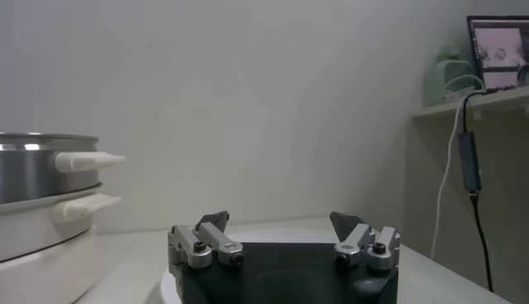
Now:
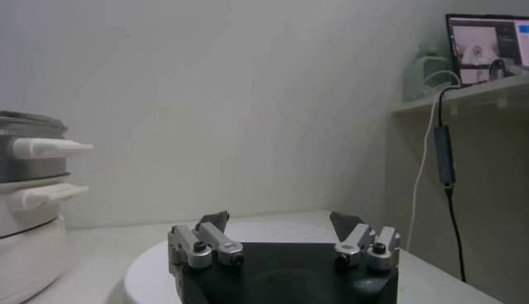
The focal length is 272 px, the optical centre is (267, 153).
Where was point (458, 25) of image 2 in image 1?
[480, 27]
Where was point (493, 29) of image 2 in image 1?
[517, 30]
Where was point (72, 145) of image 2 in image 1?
[108, 158]
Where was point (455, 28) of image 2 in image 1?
[477, 30]
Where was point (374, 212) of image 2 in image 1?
[393, 218]
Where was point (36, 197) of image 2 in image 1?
[77, 209]
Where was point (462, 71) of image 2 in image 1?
[485, 74]
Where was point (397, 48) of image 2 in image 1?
[416, 52]
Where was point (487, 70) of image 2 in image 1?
[513, 74]
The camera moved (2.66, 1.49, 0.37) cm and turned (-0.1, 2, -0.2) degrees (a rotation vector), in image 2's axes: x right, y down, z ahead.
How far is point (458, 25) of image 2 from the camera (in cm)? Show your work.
In image 1: (480, 27)
Lens distortion: small
With the camera's turn undone = (480, 27) rotated by (0.1, -2, 0.2) degrees = (466, 30)
Shift in x = 466 − 458 = 8 px, too small to triangulate
Depth ≈ 82.5 cm
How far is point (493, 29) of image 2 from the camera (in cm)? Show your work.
In image 1: (517, 30)
Lens distortion: small
With the camera's turn undone = (517, 30) rotated by (0.1, -2, 0.2) degrees = (501, 34)
Shift in x = 501 − 493 = 8 px, too small to triangulate
Depth ≈ 84.0 cm
